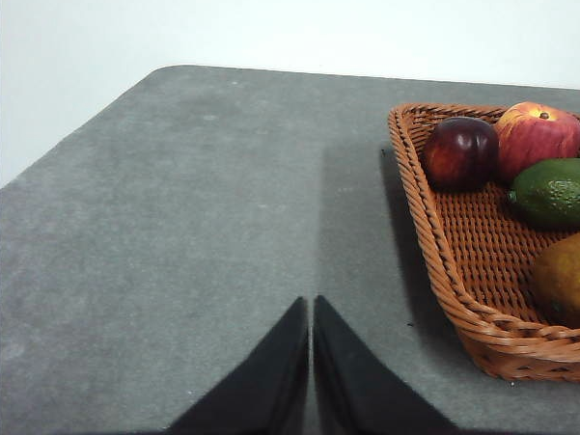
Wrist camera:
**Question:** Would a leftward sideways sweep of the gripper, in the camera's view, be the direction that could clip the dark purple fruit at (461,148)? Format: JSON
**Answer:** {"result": "no"}

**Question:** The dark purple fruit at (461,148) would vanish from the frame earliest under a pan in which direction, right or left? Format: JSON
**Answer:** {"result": "left"}

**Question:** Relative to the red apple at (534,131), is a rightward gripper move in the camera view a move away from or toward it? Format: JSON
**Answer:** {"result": "toward"}

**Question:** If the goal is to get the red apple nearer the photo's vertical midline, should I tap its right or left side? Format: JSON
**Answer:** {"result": "right"}

